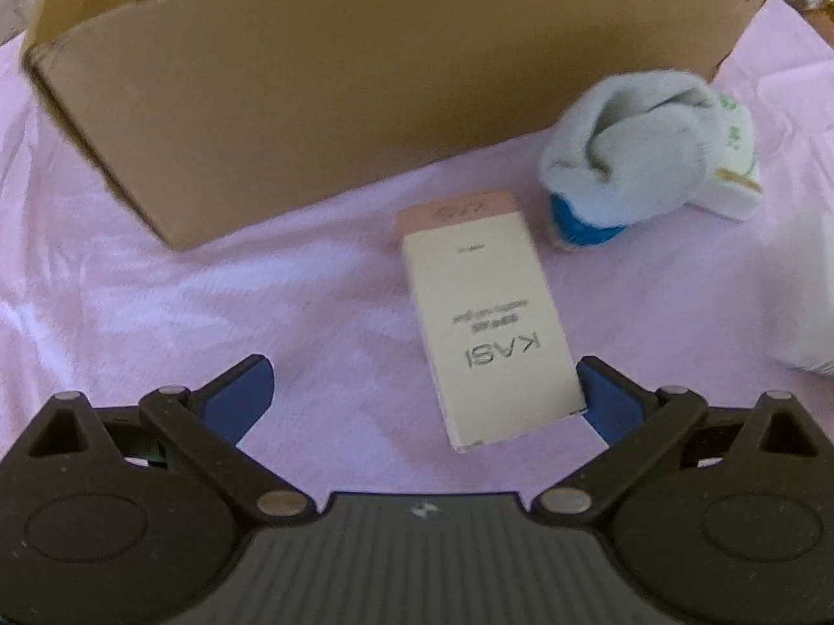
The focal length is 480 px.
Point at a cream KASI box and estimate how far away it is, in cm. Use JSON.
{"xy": [488, 323], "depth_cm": 13.8}
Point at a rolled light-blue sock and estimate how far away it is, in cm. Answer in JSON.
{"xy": [631, 162], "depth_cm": 13.4}
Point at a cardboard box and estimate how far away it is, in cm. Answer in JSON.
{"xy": [365, 71], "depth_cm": 12.9}
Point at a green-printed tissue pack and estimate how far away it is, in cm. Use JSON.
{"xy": [737, 152], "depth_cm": 18.6}
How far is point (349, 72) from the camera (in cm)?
12.6
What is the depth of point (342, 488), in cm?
14.0
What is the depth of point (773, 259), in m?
0.184
